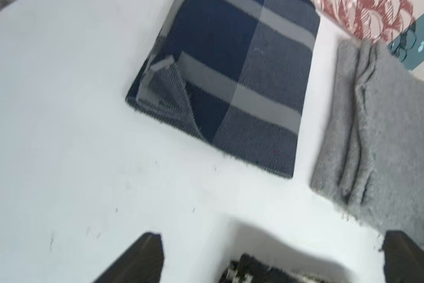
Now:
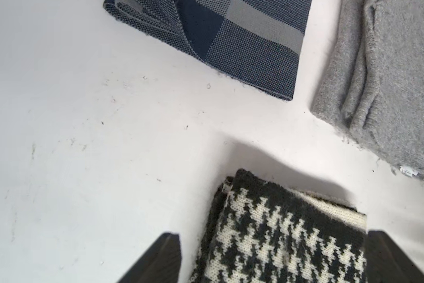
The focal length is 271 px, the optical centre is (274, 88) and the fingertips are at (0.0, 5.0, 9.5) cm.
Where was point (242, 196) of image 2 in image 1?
out of view
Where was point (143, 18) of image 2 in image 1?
[158, 109]
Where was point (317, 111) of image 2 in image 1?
[316, 187]
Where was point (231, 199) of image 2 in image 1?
out of view
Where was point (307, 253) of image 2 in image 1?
out of view
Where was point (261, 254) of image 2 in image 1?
out of view
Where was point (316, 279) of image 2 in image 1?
out of view
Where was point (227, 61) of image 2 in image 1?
[232, 144]
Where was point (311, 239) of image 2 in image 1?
out of view
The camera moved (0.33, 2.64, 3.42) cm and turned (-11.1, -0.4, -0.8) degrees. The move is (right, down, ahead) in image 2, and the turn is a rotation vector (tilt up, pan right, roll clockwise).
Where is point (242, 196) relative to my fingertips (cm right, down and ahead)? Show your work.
Same point in image 1: out of view, so can't triangulate
Estimated depth ≈ 24.0 cm
Right of the camera ≈ -2.9 cm
Down from the camera ≈ 8.9 cm
Offset = (right, down, depth) − fingertips = (-2.9, 8.9, 24.0) − (0.0, 5.0, 9.5) = (-2.9, 3.9, 14.5) cm
Would the fingertips close on that exact spot? no
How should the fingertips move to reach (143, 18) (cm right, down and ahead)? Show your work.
Same point in image 1: (158, 109)
Lens distortion: small, but non-square pixels can throw off triangulation
Estimated depth ≈ 27.0 cm
Right of the camera ≈ -13.1 cm
Down from the camera ≈ -6.5 cm
Offset = (right, down, depth) − fingertips = (-13.1, -6.5, 27.0) − (0.0, 5.0, 9.5) = (-13.1, -11.5, 17.5) cm
Would the fingertips close on that exact spot? no
